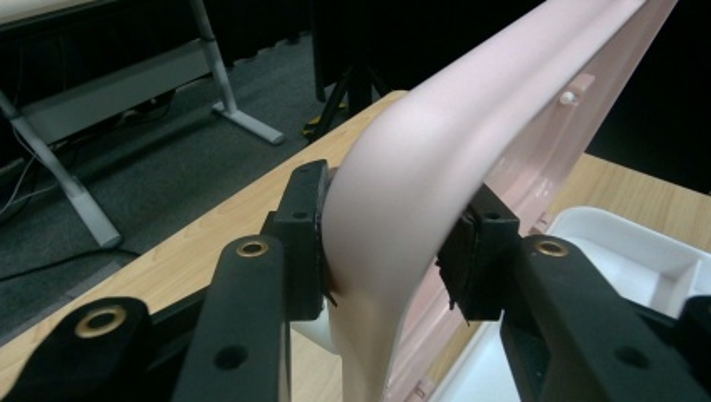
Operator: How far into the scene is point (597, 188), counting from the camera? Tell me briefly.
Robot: In this image, the depth of point (597, 188) is roughly 45.6 centimetres.
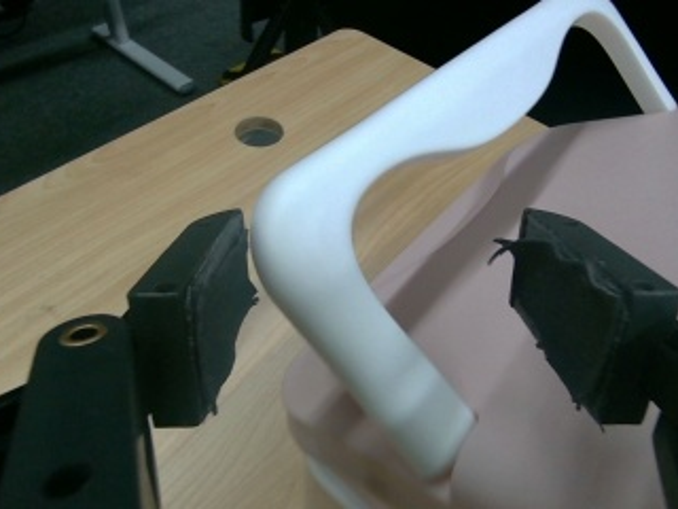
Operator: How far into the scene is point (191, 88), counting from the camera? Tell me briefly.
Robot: In this image, the depth of point (191, 88) is roughly 159.6 centimetres.
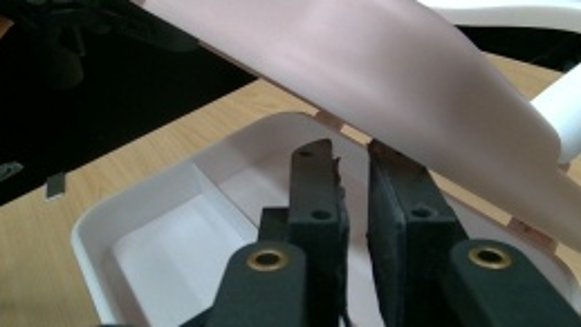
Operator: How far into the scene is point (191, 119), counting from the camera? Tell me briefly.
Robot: In this image, the depth of point (191, 119) is roughly 62.7 centimetres.
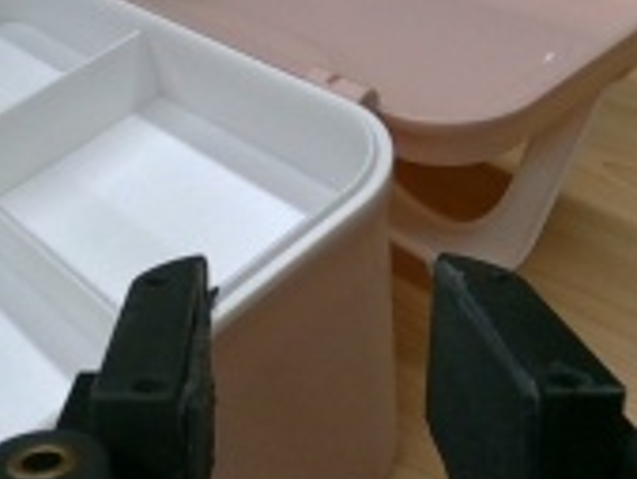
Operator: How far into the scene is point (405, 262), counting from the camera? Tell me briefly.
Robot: In this image, the depth of point (405, 262) is roughly 34.3 centimetres.
